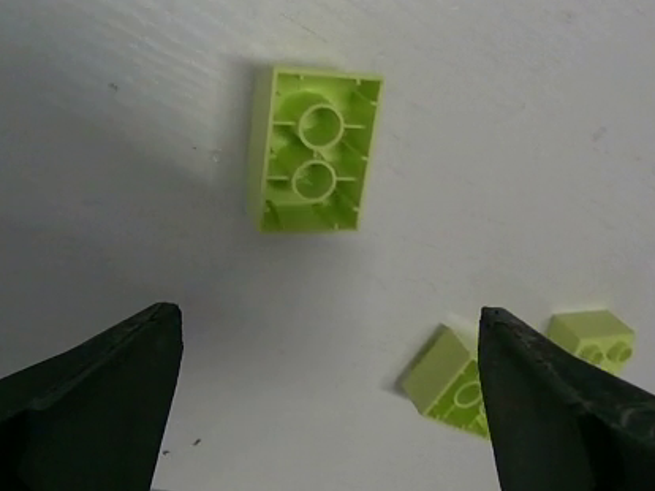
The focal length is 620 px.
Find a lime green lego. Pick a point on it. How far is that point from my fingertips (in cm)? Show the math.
Where the fingertips would meet: pixel (326, 320), depth ≈ 14.9 cm
Lime green lego: pixel (314, 116), depth ≈ 17.1 cm
Ahead = object depth − fingertip depth = 17.1 − 14.9 = 2.2 cm
Right of the fingertips ≈ -0.4 cm
Down from the fingertips ≈ -5.3 cm
Distance = √(ahead² + right² + down²) = √(2.2² + (-0.4)² + (-5.3)²) = 5.8 cm
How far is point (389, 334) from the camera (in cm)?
24.5
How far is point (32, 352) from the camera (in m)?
0.196
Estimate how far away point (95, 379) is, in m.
0.102
